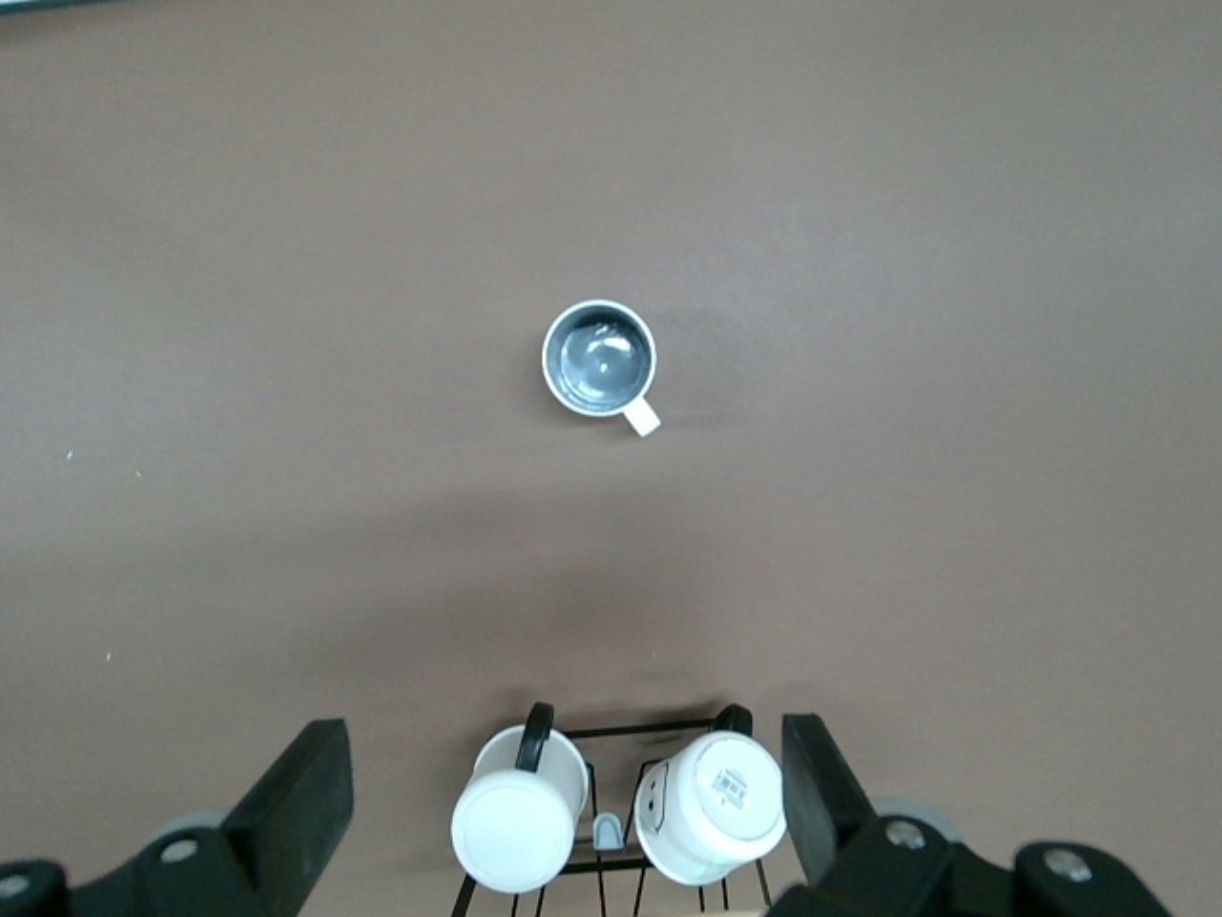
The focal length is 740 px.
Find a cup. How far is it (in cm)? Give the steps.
Location: (600, 354)
Edge pixels: (596, 300), (602, 414)
Size in the image = √((602 − 596)² + (414 − 300)²) = 114 px
True size ≈ 9.0 cm
Depth = focal length × true size / size in the image = 740 × 9.0 / 114 = 58.4 cm
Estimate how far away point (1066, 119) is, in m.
0.593
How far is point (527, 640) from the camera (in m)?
0.652
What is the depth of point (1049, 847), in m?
0.099
